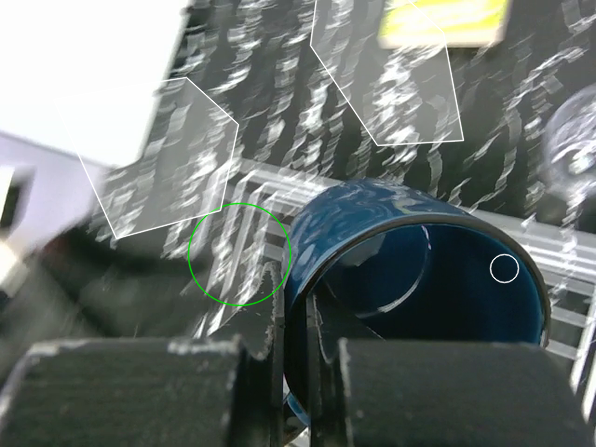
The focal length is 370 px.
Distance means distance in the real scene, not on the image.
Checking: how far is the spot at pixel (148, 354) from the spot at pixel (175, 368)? Estimated: 0.3 centimeters.
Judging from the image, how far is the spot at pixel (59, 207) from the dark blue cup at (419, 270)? I'd say 67.7 centimeters.
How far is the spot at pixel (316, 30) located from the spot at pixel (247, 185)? I'd say 24.4 centimeters.
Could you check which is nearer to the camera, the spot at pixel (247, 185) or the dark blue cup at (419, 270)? The dark blue cup at (419, 270), it seems.
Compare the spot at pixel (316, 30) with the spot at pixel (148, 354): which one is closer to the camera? The spot at pixel (148, 354) is closer to the camera.
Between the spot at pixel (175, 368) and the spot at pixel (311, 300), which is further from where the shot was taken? The farther one is the spot at pixel (311, 300).
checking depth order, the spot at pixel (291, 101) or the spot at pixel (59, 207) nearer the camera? The spot at pixel (291, 101).
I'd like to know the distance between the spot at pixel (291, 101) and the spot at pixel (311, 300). It's about 46.2 centimeters.
